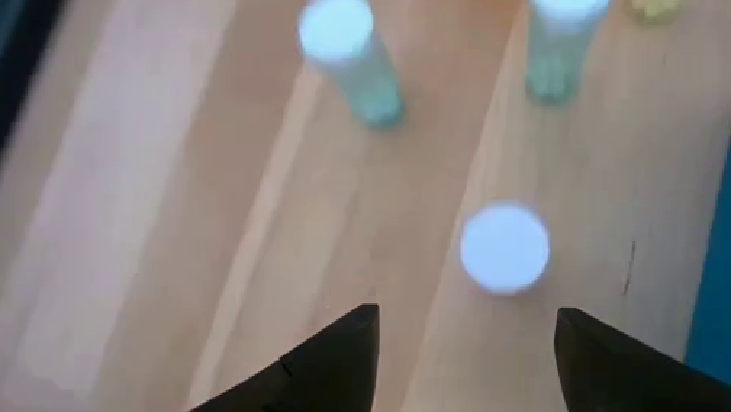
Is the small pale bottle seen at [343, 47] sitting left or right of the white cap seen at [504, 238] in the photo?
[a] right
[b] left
[b]
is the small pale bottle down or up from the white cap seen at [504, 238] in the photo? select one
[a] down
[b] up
[b]
